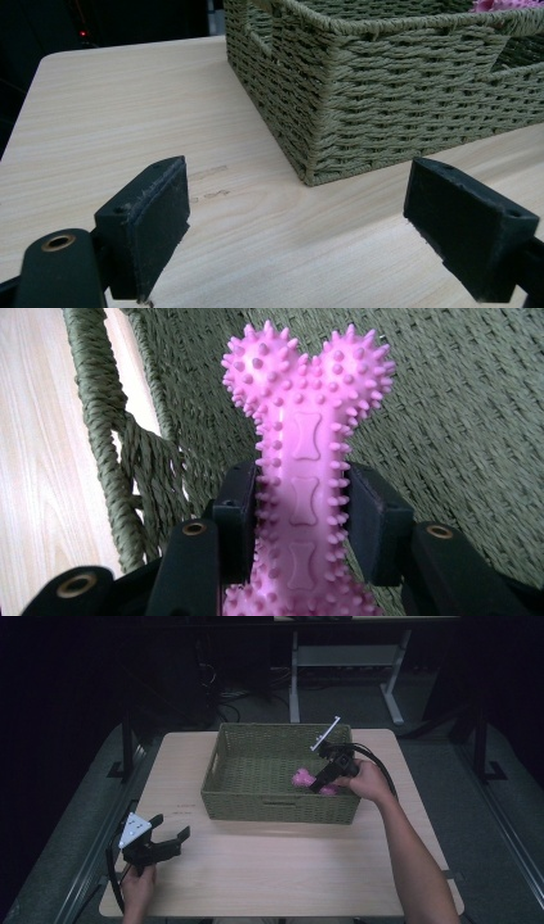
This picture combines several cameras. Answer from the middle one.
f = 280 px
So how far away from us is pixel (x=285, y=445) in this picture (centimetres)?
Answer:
The camera is 7.7 cm from pixel (x=285, y=445).
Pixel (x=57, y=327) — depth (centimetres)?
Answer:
27.2 cm, roughly.
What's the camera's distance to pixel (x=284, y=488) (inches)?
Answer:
I'd say 3.0 in.
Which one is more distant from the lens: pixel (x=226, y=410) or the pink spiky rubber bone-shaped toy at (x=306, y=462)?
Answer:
That's pixel (x=226, y=410).
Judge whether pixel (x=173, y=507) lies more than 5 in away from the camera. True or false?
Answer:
false
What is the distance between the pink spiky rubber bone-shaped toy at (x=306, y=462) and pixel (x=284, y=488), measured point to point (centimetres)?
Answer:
approx 0.9 cm
